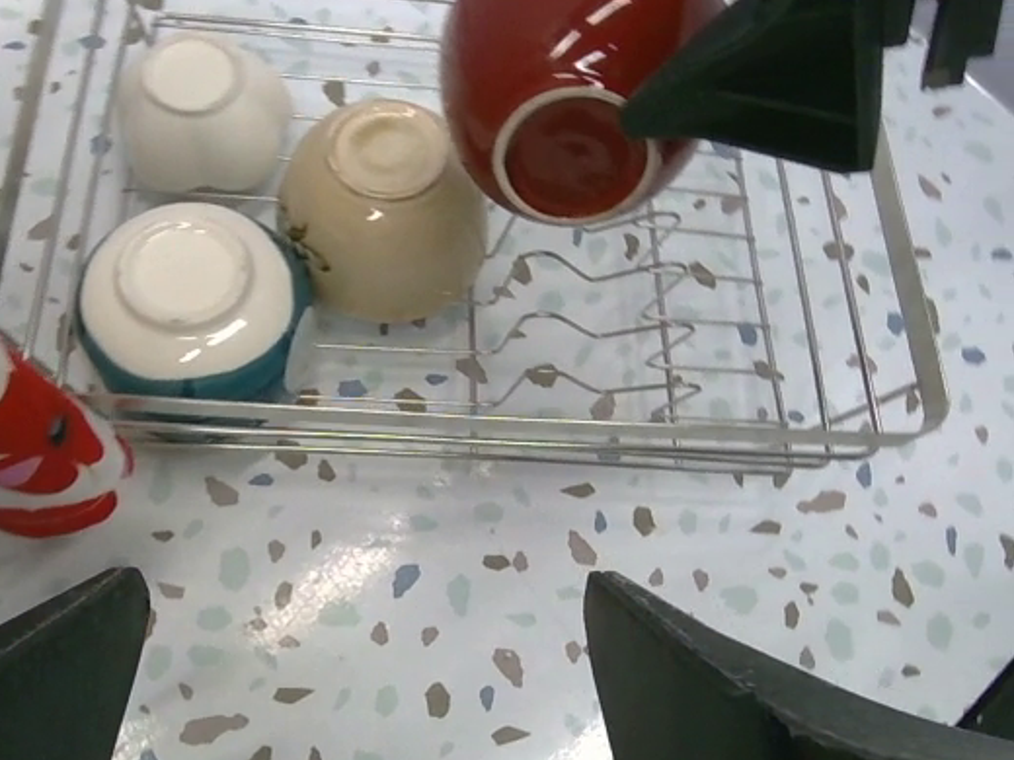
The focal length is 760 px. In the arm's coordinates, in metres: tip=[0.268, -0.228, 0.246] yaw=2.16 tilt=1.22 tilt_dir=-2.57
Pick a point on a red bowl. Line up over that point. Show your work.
Red bowl: at (543, 63)
Where the gripper would land: (347, 687)
Gap right in the image: about 0.059 m
Gap up in the image: about 0.190 m
Image right, in the arm's axes = (cos(yaw), sin(yaw)) = (cos(2.16), sin(2.16)) = (-0.556, 0.831)
Image up, in the arm's axes = (-sin(yaw), cos(yaw)) = (-0.831, -0.556)
Move = gap right * image right + gap up * image up = 0.059 * (-0.556, 0.831) + 0.190 * (-0.831, -0.556) = (-0.191, -0.057) m
Target = tip + move = (0.268, -0.228) + (-0.191, -0.057) = (0.077, -0.285) m
Length of the move = sqrt((-0.191)^2 + (-0.057)^2) = 0.199 m
Lined up already (within 0.02 m)? 0.199 >= 0.02, so no
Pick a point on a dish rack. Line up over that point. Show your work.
Dish rack: at (726, 328)
Where the gripper would land: (347, 687)
Gap right in the image: about 0.220 m
Gap up in the image: about 0.208 m
Image right, in the arm's axes = (cos(yaw), sin(yaw)) = (cos(2.16), sin(2.16)) = (-0.556, 0.831)
Image up, in the arm's axes = (-sin(yaw), cos(yaw)) = (-0.831, -0.556)
Move = gap right * image right + gap up * image up = 0.220 * (-0.556, 0.831) + 0.208 * (-0.831, -0.556) = (-0.295, 0.067) m
Target = tip + move = (0.268, -0.228) + (-0.295, 0.067) = (-0.027, -0.161) m
Length of the move = sqrt((-0.295)^2 + 0.067^2) = 0.303 m
Lined up already (within 0.02 m)? 0.303 >= 0.02, so no
